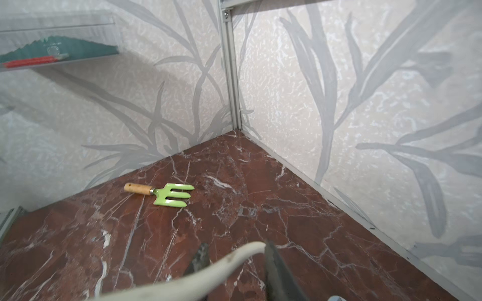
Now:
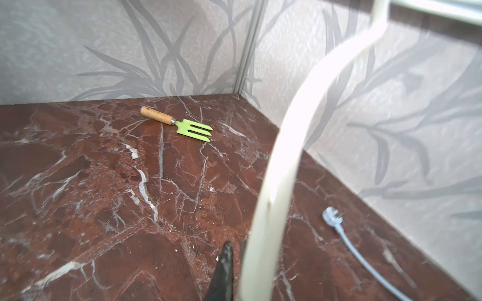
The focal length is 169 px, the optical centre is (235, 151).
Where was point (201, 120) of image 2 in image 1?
[185, 179]
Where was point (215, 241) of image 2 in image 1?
out of view
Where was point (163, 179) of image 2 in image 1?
[121, 271]
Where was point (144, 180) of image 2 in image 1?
[103, 275]
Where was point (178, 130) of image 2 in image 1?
[156, 200]
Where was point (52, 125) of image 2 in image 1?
[57, 222]
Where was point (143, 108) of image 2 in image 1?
[126, 185]
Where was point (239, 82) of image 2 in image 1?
[235, 117]
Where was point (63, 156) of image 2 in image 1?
[50, 256]
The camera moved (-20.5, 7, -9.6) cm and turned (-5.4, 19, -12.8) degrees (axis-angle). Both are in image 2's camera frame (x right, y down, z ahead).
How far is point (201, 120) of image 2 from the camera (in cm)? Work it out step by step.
Same point in image 1: (185, 179)
Lens distortion: small
Without the rotation = (185, 179) rotated by (5.4, -19, 12.8) degrees = (111, 146)
Disparity in x = 111 - 201 = -90 px
Pixels from centre = 111 - 235 = -124 px
Depth = (focal length * move right - pixels from centre * move ahead) / disparity = (169 * (-20.5) - (-124) * (-9.6)) / (-90) = (-3464.5 - 1190.4) / (-90) = -4654.9 / (-90) = 51.7 cm
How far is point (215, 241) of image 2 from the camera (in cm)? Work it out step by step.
Same point in image 1: out of view, so can't triangulate
Depth ~ 28.3 cm
